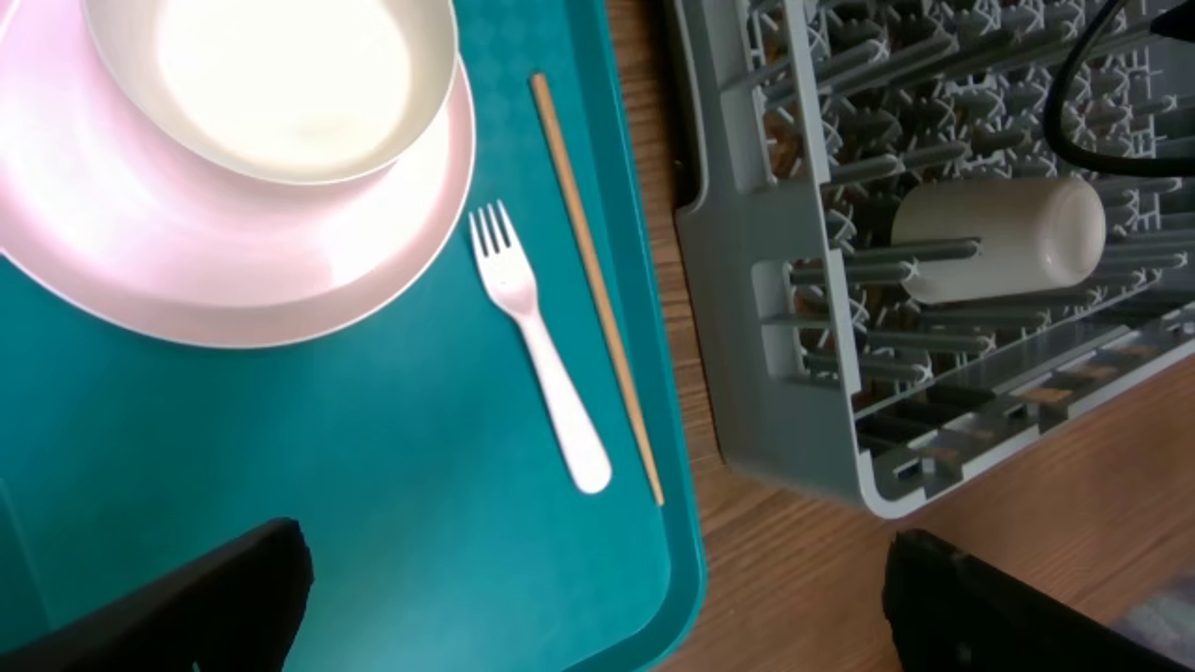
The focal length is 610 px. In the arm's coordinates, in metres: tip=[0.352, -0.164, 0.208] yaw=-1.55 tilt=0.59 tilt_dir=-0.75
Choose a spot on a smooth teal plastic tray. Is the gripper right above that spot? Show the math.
Smooth teal plastic tray: pixel (366, 432)
Where the gripper would land: (405, 390)
Offset right in the image: about -0.017 m
Offset up in the image: about -0.019 m
Image right, in the arm's axes = (cos(yaw), sin(yaw)) = (cos(-1.55), sin(-1.55)) = (0.021, -1.000)
Image up, in the arm's axes = (-sin(yaw), cos(yaw)) = (1.000, 0.021)
Move = offset right * image right + offset up * image up = -0.017 * (0.021, -1.000) + (-0.019) * (1.000, 0.021) = (-0.019, 0.017) m
New position = tip + move = (0.352, -0.164) + (-0.019, 0.017) = (0.333, -0.147) m
Length of the move = sqrt((-0.019)^2 + 0.017^2) = 0.025 m
Lined up (within 0.02 m)? 0.025 >= 0.02, so no
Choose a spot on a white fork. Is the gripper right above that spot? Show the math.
White fork: pixel (508, 279)
Where the gripper would land: (405, 390)
Offset right in the image: about 0.048 m
Offset up in the image: about 0.054 m
Image right, in the arm's axes = (cos(yaw), sin(yaw)) = (cos(-1.55), sin(-1.55)) = (0.021, -1.000)
Image up, in the arm's axes = (-sin(yaw), cos(yaw)) = (1.000, 0.021)
Move = offset right * image right + offset up * image up = 0.048 * (0.021, -1.000) + 0.054 * (1.000, 0.021) = (0.055, -0.047) m
New position = tip + move = (0.352, -0.164) + (0.055, -0.047) = (0.407, -0.211) m
Length of the move = sqrt(0.055^2 + (-0.047)^2) = 0.072 m
Lined up (within 0.02 m)? 0.072 >= 0.02, so no
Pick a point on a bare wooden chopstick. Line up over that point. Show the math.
Bare wooden chopstick: pixel (542, 90)
Where the gripper would land: (405, 390)
Offset right in the image: about 0.065 m
Offset up in the image: about 0.148 m
Image right, in the arm's axes = (cos(yaw), sin(yaw)) = (cos(-1.55), sin(-1.55)) = (0.021, -1.000)
Image up, in the arm's axes = (-sin(yaw), cos(yaw)) = (1.000, 0.021)
Move = offset right * image right + offset up * image up = 0.065 * (0.021, -1.000) + 0.148 * (1.000, 0.021) = (0.149, -0.062) m
New position = tip + move = (0.352, -0.164) + (0.149, -0.062) = (0.501, -0.226) m
Length of the move = sqrt(0.149^2 + (-0.062)^2) = 0.161 m
Lined up to begin with (within 0.02 m)? 0.161 >= 0.02, so no
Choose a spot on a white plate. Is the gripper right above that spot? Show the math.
White plate: pixel (221, 260)
Where the gripper would land: (405, 390)
Offset right in the image: about -0.074 m
Offset up in the image: about 0.059 m
Image right, in the arm's axes = (cos(yaw), sin(yaw)) = (cos(-1.55), sin(-1.55)) = (0.021, -1.000)
Image up, in the arm's axes = (-sin(yaw), cos(yaw)) = (1.000, 0.021)
Move = offset right * image right + offset up * image up = -0.074 * (0.021, -1.000) + 0.059 * (1.000, 0.021) = (0.057, 0.075) m
New position = tip + move = (0.352, -0.164) + (0.057, 0.075) = (0.409, -0.089) m
Length of the move = sqrt(0.057^2 + 0.075^2) = 0.094 m
Lined up (within 0.02 m)? 0.094 >= 0.02, so no
